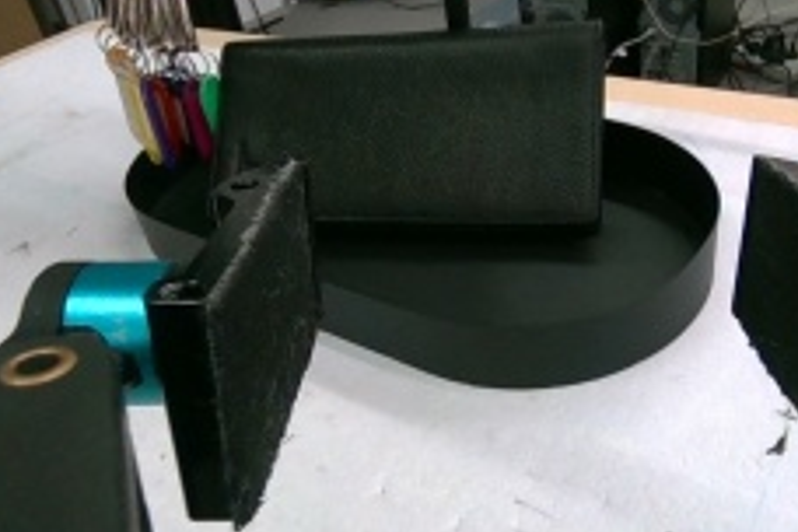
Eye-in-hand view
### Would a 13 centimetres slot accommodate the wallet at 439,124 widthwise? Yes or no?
Yes

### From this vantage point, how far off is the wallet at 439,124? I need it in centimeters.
About 34.1 centimetres

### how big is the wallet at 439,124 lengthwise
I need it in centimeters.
About 18.1 centimetres

